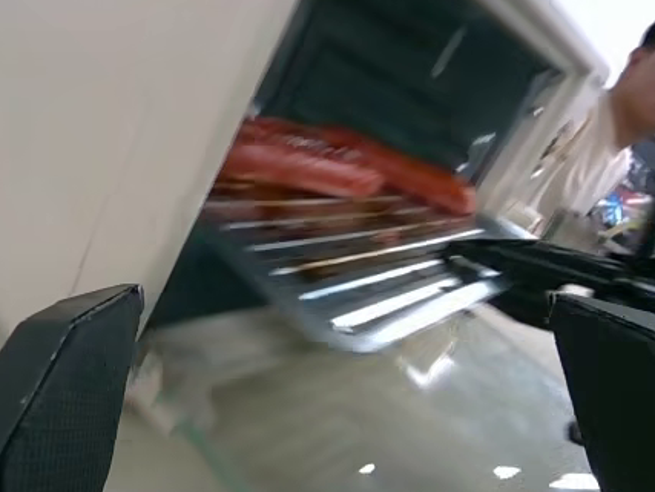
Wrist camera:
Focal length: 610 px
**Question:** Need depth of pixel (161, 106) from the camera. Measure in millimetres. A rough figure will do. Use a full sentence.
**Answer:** Pixel (161, 106) lies at roughly 147mm from the camera.

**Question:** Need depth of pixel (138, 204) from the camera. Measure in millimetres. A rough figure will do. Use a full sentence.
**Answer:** Pixel (138, 204) lies at roughly 156mm from the camera.

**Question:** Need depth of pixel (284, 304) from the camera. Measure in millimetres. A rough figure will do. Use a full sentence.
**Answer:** Pixel (284, 304) lies at roughly 168mm from the camera.

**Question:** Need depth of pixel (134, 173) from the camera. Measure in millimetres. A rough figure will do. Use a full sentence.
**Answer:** Pixel (134, 173) lies at roughly 155mm from the camera.

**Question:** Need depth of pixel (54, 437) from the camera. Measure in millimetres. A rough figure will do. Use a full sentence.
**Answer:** Pixel (54, 437) lies at roughly 66mm from the camera.

